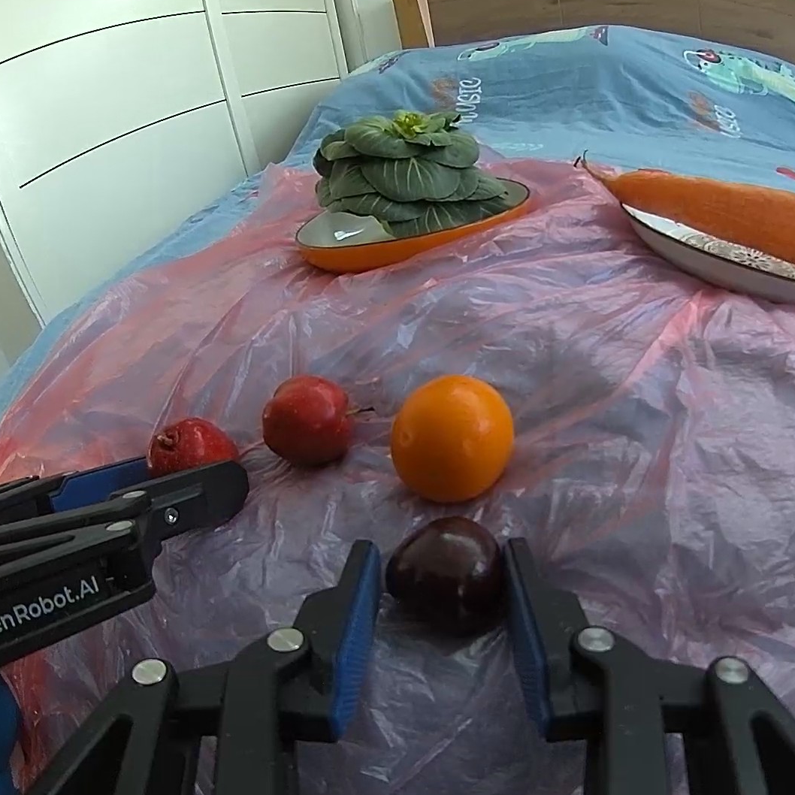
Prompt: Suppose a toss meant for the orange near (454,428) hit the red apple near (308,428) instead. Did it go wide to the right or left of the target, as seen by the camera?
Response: left

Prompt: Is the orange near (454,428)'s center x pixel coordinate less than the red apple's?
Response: no

